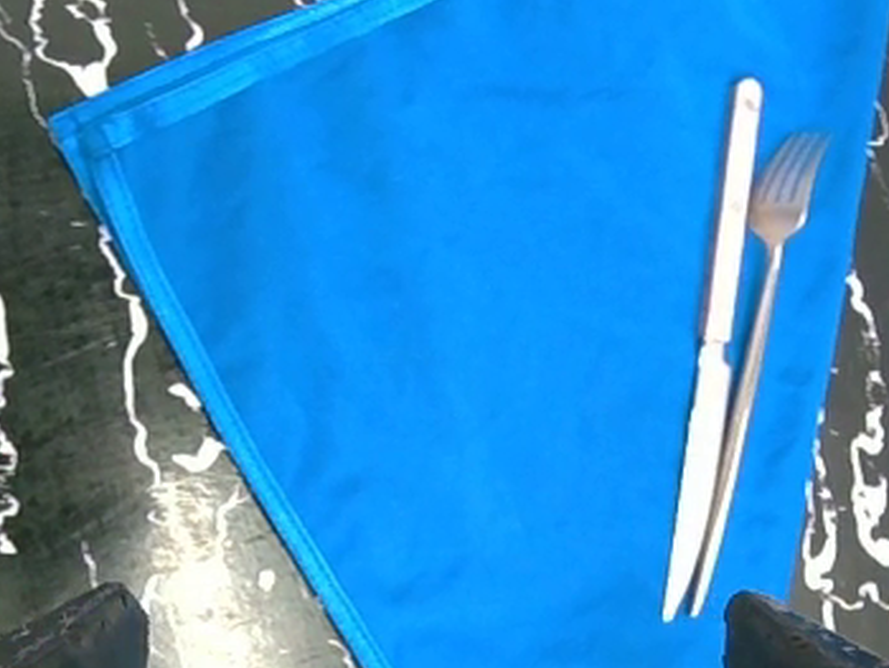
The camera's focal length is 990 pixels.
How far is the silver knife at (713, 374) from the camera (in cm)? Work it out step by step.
True size ≈ 22.7 cm
Edges: (684, 595), (754, 79)
Apparent size = sqrt((754 - 684)^2 + (595 - 79)^2) = 521 px
Distance = focal length * true size / apparent size = 990 * 22.7 / 521 = 43.1 cm
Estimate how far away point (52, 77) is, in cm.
30.7
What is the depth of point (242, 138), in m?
0.332
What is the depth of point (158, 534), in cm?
32.6
